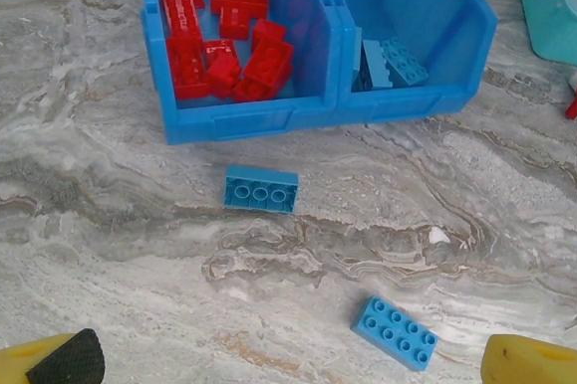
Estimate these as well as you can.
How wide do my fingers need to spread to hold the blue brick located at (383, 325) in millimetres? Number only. 35
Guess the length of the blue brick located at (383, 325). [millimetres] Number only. 65
